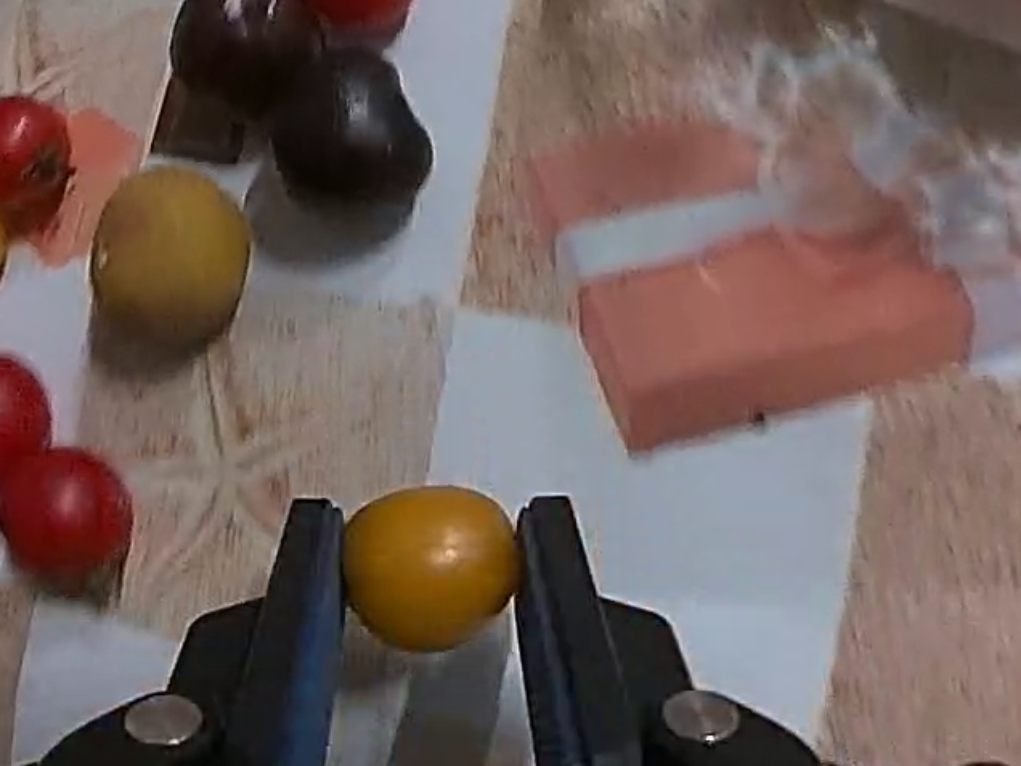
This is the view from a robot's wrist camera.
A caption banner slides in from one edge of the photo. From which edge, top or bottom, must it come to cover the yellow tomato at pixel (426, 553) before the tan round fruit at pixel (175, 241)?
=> Bottom
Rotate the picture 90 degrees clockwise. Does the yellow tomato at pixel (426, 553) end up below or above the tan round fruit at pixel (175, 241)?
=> Below
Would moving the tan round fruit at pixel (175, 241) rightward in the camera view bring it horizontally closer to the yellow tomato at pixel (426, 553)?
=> Yes
